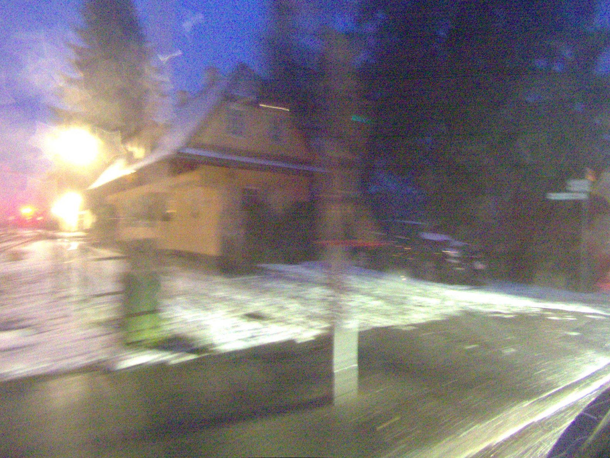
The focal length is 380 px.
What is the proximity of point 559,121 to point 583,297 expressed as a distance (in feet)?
21.2

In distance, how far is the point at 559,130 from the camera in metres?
12.7

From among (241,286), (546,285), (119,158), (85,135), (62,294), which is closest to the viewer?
(62,294)

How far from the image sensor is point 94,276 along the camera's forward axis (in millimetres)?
5209

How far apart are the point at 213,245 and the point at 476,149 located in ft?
35.8

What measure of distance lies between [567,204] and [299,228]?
7982 millimetres

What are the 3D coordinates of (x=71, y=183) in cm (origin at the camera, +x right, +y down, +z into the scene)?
(-2586, -482, 4083)

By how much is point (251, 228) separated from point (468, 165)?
29.8 feet

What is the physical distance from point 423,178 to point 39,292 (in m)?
16.5

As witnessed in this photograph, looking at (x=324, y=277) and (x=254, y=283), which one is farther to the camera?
(x=324, y=277)

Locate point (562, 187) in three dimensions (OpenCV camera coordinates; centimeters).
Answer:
(698, -109, 1058)

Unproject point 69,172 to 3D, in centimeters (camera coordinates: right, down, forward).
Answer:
(-2518, -582, 3930)

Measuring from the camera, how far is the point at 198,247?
15489 millimetres

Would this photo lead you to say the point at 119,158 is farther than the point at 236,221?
Yes

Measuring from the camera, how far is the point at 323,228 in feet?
46.5

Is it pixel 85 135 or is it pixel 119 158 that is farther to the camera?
pixel 85 135

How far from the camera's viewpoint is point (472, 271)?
400 inches

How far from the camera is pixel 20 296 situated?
25.0ft

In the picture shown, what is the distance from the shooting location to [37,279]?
9.34 meters

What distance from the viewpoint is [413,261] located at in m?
10.9

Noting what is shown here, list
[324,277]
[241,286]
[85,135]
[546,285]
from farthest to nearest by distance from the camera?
[85,135] > [546,285] > [324,277] > [241,286]

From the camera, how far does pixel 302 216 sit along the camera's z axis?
44.3ft

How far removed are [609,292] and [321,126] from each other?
10.4 m
